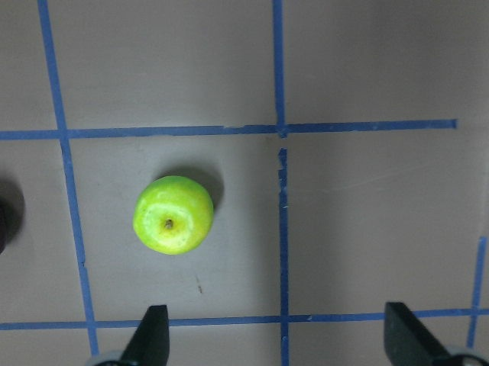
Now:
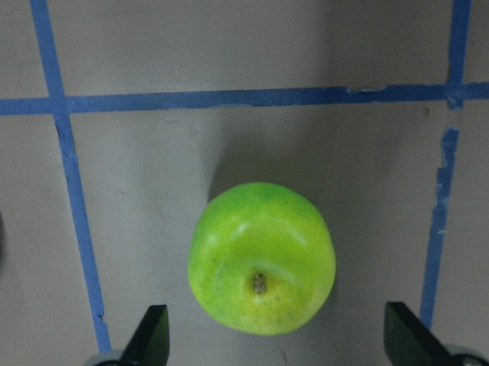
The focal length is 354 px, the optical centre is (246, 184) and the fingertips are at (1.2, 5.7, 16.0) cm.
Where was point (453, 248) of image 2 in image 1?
[296, 217]
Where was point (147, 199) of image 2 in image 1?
[113, 188]
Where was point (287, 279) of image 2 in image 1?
[183, 220]
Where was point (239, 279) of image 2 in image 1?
[157, 221]
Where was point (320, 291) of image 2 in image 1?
[202, 228]
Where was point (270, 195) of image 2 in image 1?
[175, 179]
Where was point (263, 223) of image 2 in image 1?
[169, 191]
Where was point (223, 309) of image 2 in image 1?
[149, 237]
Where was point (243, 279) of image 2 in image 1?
[159, 221]
